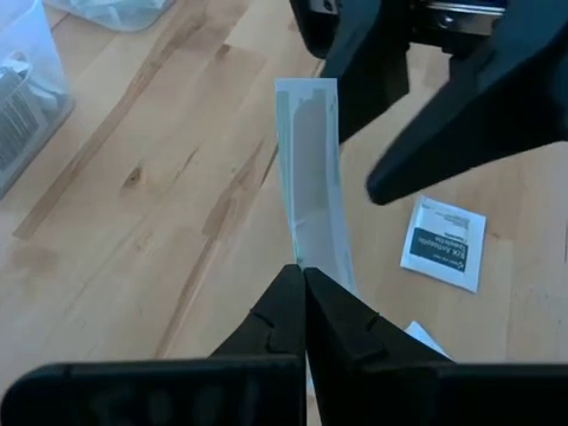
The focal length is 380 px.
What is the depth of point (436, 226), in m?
0.26
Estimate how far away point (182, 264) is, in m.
0.24
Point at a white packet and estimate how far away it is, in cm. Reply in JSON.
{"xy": [443, 246], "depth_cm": 25.1}
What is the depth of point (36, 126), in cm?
25.9
